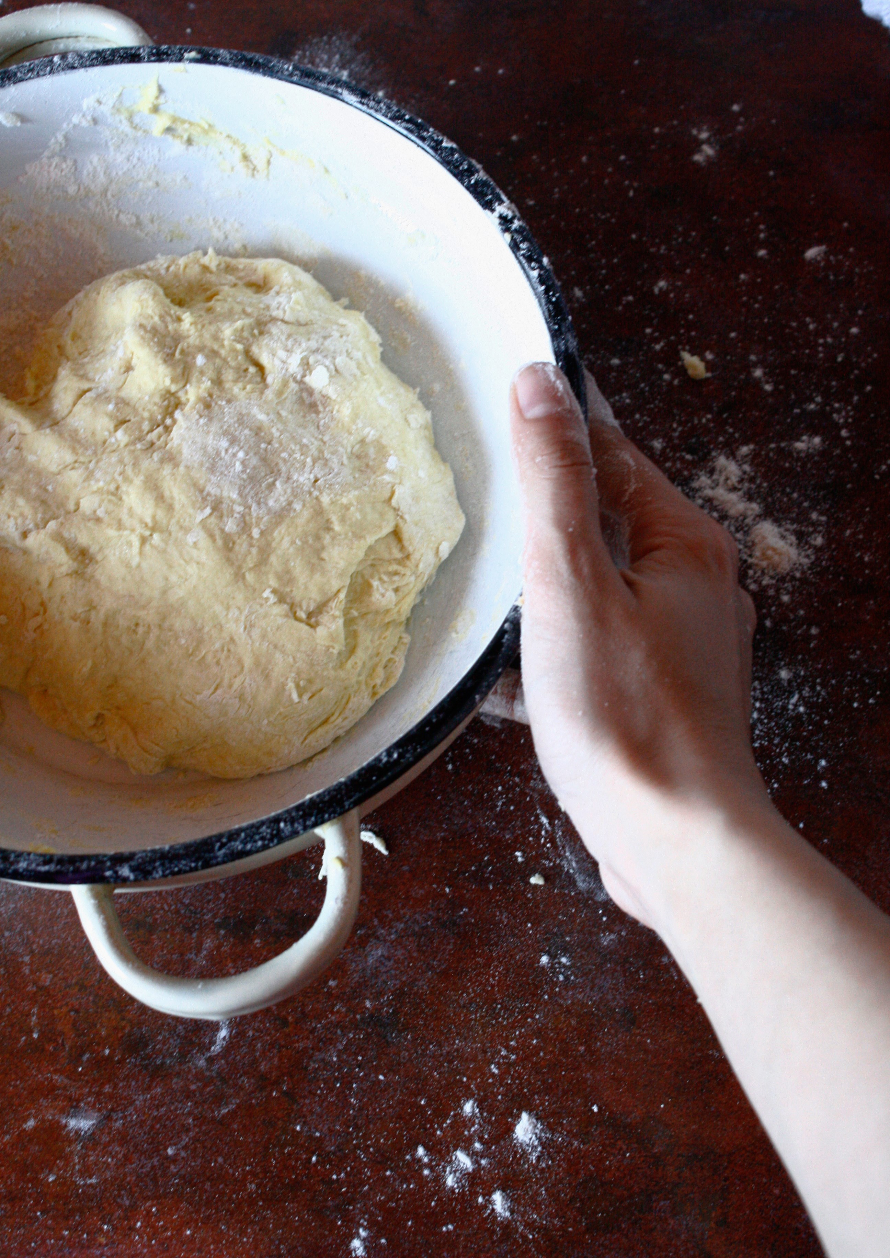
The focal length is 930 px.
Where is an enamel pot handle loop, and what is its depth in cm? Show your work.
Location: (254, 979)
Edge pixels: (113, 979), (358, 906)
Size in pixels = sqrt((358 - 113)^2 + (979 - 906)^2) = 256 px
Actual size: about 8.0 cm
Depth = focal length * actual size / size in pixels = 930 * 8.0 / 256 = 29.1 cm
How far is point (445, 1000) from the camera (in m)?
0.374
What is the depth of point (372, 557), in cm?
39.0
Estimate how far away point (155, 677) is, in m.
0.374
